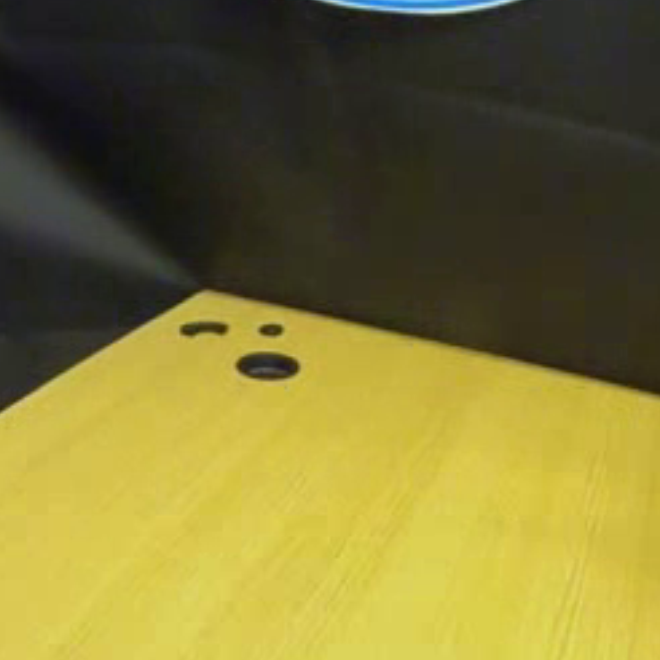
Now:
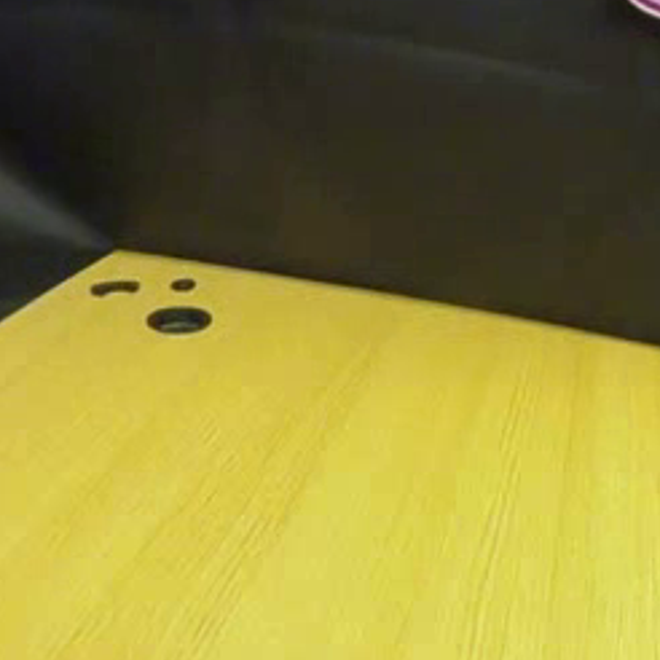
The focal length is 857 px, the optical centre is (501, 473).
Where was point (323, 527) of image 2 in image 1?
[411, 578]
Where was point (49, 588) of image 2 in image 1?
[142, 625]
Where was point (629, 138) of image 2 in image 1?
out of view
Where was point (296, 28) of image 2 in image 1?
[399, 83]
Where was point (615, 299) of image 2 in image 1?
out of view
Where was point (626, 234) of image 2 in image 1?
out of view
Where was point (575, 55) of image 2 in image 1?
out of view
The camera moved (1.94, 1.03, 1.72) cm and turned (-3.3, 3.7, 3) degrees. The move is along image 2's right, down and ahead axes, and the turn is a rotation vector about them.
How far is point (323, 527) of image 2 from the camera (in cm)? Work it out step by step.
In image 1: (411, 578)
Lens distortion: too large to triangulate
Depth by eye ≈ 47.9 cm
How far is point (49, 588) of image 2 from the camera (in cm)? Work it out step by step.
In image 1: (142, 625)
Lens distortion: too large to triangulate
Depth by eye ≈ 38.7 cm
